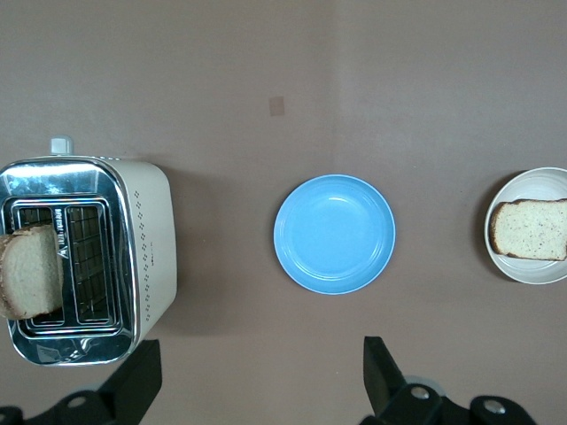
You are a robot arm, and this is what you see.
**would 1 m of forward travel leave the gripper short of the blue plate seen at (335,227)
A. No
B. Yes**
A

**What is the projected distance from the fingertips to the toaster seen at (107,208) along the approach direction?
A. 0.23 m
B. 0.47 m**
A

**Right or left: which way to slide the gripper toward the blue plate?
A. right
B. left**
A

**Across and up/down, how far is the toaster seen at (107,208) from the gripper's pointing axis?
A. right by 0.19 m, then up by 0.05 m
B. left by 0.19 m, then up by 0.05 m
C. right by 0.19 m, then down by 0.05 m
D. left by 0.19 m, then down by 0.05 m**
B

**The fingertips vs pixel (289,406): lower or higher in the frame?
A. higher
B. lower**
A

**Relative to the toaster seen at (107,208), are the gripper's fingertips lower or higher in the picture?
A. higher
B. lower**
B

